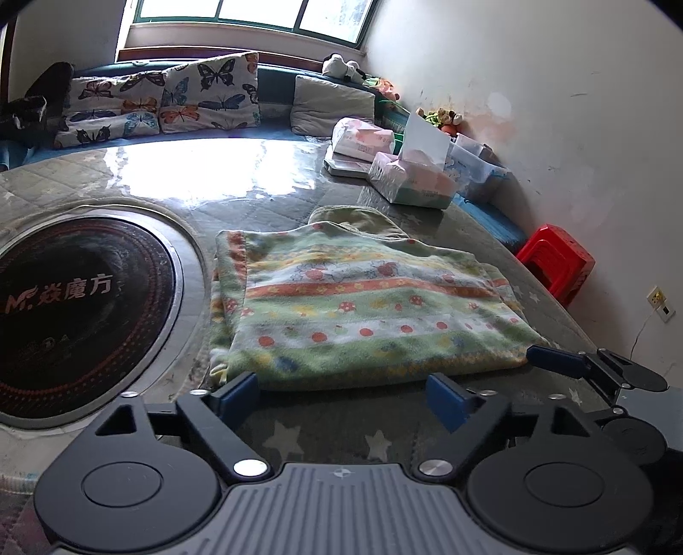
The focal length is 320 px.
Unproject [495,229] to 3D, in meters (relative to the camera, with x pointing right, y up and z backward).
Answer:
(0.752, 0.350, -1.425)

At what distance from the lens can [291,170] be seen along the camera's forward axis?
45.7cm

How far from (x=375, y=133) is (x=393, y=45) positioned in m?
2.466

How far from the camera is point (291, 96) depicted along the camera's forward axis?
5.721 ft

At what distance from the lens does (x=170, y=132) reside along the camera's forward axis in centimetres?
131.5

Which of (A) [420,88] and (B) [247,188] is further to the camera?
(A) [420,88]

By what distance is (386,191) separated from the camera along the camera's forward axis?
18.55 inches

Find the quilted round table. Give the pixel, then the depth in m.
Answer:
(333, 427), 0.191 m

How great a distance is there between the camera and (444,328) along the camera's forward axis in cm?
25.5

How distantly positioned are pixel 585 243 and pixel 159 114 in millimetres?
2388

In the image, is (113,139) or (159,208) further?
(113,139)

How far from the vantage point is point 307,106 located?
177.8 centimetres

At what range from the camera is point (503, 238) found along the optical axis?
1.378m

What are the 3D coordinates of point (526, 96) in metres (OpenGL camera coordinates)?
(1.092, 1.217, -1.370)

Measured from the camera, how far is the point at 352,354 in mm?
207

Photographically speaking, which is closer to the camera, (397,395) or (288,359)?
(288,359)

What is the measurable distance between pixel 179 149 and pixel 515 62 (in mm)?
2036

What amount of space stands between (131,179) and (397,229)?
1.163 feet
